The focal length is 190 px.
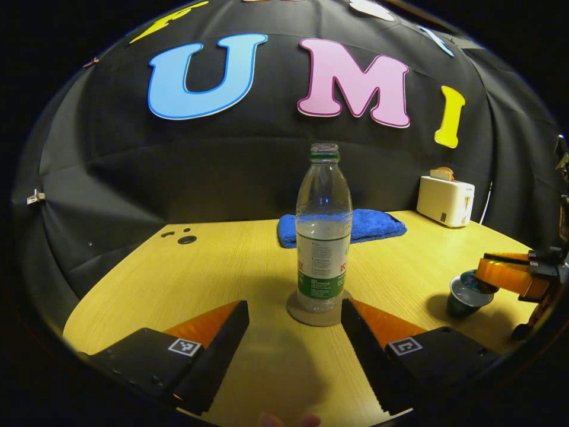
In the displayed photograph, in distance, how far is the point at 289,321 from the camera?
0.207m

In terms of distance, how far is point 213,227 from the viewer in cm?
54.0

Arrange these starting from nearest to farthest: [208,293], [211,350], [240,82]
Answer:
1. [211,350]
2. [208,293]
3. [240,82]

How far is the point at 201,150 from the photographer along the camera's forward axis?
0.425m

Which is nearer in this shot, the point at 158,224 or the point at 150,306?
the point at 150,306

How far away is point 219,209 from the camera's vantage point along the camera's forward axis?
1.730ft

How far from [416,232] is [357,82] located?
0.499 metres

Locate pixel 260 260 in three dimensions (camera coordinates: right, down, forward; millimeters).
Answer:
(-49, 107, 368)

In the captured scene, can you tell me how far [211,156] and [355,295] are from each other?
0.463 metres

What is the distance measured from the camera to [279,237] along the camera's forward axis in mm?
439

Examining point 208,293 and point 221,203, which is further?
point 221,203

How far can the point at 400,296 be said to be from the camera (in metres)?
0.223

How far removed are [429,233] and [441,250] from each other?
113 mm

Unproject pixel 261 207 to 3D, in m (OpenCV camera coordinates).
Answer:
(-0.067, -0.020, 0.539)

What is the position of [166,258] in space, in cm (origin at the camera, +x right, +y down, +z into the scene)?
(-26.7, 11.3, 35.6)

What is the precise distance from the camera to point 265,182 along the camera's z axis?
0.496 m

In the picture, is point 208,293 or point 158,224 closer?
point 208,293

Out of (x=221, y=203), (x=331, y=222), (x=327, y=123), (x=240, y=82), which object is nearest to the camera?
(x=331, y=222)

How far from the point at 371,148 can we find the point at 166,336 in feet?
1.912

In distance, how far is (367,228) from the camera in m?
0.434

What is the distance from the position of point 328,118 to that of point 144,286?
0.578 meters

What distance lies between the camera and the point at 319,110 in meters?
0.397

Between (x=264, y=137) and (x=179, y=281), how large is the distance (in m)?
0.400
